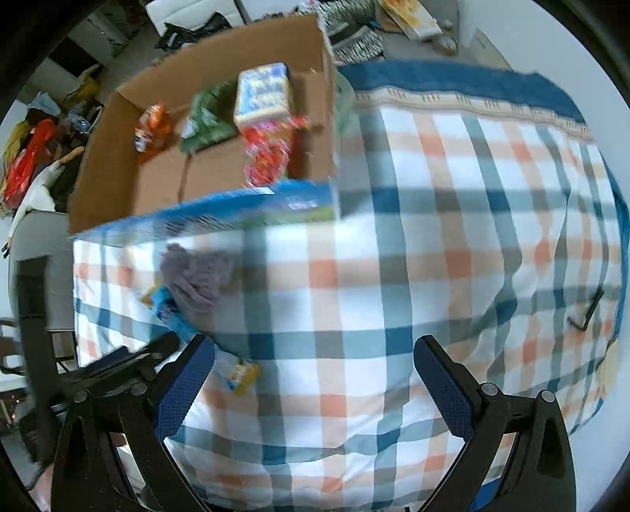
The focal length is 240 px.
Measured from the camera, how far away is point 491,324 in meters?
0.21

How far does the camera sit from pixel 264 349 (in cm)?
24.0

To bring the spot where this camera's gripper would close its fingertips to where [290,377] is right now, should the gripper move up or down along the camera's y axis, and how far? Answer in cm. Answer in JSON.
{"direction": "down", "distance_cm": 7.8}

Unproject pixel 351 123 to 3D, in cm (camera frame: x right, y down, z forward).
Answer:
(4.7, -16.9, 24.8)

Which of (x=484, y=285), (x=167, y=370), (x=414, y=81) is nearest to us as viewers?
(x=167, y=370)

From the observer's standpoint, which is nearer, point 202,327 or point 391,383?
point 391,383

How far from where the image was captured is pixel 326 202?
7.12 inches

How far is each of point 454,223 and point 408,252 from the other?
0.209ft

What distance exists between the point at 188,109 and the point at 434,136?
0.36 m

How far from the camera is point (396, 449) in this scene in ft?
0.70

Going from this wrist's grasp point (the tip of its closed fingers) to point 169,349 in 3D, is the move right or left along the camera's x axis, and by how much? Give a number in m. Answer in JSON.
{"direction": "left", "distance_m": 0.110}

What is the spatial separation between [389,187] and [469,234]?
0.332 feet

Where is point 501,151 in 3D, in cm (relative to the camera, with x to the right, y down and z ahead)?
(24.2, -14.7, 21.3)

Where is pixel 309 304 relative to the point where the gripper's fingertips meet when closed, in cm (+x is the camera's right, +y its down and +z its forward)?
(-0.3, 0.0, 10.9)

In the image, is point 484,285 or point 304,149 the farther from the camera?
point 304,149

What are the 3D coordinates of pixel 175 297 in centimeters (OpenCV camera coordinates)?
(-15.8, 3.6, 25.1)

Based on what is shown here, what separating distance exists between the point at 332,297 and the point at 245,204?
4.75 inches

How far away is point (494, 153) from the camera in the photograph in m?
0.22

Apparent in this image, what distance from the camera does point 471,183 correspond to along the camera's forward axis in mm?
222

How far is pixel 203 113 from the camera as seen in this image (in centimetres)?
23.2

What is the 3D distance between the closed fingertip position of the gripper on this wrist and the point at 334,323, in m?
0.11

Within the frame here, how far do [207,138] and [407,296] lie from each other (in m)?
0.29

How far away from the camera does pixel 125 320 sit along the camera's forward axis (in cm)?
26.7

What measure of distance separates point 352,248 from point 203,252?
165 millimetres

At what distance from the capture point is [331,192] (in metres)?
0.16

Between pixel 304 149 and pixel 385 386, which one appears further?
pixel 304 149

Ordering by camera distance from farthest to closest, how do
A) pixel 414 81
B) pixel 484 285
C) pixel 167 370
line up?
pixel 414 81, pixel 484 285, pixel 167 370
